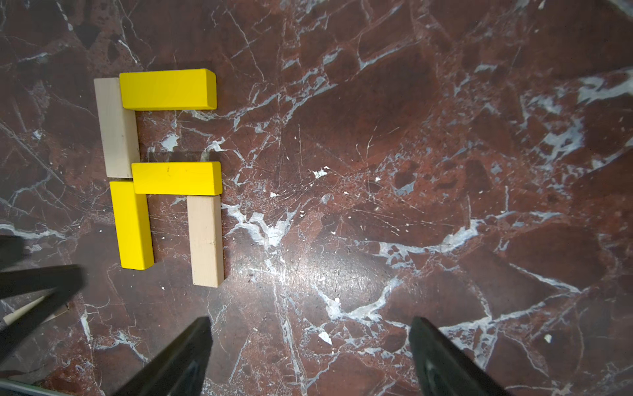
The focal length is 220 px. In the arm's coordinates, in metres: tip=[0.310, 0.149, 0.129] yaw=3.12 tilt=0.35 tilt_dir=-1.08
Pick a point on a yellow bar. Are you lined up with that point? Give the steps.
Yellow bar: pixel (159, 178)
Spot straight below the gripper: (334, 233)
Gap right in the image ≈ -0.173 m
Gap up in the image ≈ 0.048 m
Image right, in the arm's axes = (cos(yaw), sin(yaw)) = (cos(3.12), sin(3.12)) = (-1.000, 0.022)
Image up, in the arm's axes = (-sin(yaw), cos(yaw)) = (-0.022, -1.000)
Move = gap right * image right + gap up * image up = -0.173 * (-1.000, 0.022) + 0.048 * (-0.022, -1.000) = (0.172, -0.052) m
New position = tip + move = (0.310, 0.149) + (0.172, -0.052) = (0.482, 0.097) m
Distance to move = sqrt(0.172^2 + (-0.052)^2) = 0.180 m
Lined up (within 0.02 m)? 0.180 >= 0.02, so no
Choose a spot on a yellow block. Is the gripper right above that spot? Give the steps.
Yellow block: pixel (170, 89)
Spot straight below the gripper: (334, 233)
Gap right in the image ≈ -0.151 m
Gap up in the image ≈ 0.124 m
Image right, in the arm's axes = (cos(yaw), sin(yaw)) = (cos(3.12), sin(3.12)) = (-1.000, 0.022)
Image up, in the arm's axes = (-sin(yaw), cos(yaw)) = (-0.022, -1.000)
Move = gap right * image right + gap up * image up = -0.151 * (-1.000, 0.022) + 0.124 * (-0.022, -1.000) = (0.148, -0.127) m
New position = tip + move = (0.310, 0.149) + (0.148, -0.127) = (0.458, 0.022) m
Distance to move = sqrt(0.148^2 + (-0.127)^2) = 0.195 m
Lined up (within 0.02 m)? 0.195 >= 0.02, so no
